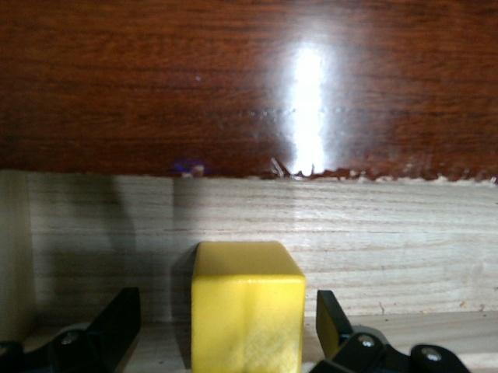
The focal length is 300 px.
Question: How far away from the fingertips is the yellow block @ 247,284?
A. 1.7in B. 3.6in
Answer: A

